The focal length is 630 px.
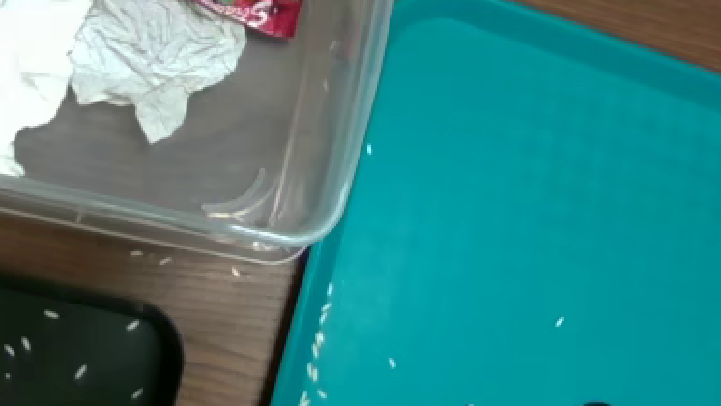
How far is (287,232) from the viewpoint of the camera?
22.9 cm

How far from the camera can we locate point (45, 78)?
0.278 metres

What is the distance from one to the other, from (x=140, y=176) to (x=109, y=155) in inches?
0.74

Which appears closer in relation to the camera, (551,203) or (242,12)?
(242,12)

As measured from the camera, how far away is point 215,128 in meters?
0.318

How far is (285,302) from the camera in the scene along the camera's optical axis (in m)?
0.325

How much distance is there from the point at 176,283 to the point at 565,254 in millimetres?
216

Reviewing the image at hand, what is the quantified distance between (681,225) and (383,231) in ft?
0.598

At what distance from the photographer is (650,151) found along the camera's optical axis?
397 mm

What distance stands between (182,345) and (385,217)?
12.6 cm

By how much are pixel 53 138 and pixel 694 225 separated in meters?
0.365

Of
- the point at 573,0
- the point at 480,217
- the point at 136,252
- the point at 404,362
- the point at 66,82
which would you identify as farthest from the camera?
the point at 573,0

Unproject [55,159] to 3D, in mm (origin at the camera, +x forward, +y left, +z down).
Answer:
(293, 151, -22)

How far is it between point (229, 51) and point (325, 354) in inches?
6.43

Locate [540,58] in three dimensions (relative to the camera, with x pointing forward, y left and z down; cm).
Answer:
(38.5, -10.3, -8.4)

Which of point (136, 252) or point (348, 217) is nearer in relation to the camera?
point (136, 252)

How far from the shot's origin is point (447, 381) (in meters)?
0.341

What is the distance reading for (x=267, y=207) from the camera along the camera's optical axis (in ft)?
1.055

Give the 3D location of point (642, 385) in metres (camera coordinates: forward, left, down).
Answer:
(0.375, -0.155, 0.102)

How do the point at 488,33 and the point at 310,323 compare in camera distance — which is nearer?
the point at 310,323

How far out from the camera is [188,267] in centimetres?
31.2

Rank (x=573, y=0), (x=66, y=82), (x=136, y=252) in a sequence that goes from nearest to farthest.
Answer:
(x=66, y=82)
(x=136, y=252)
(x=573, y=0)

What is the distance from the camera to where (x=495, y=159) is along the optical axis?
1.206 feet
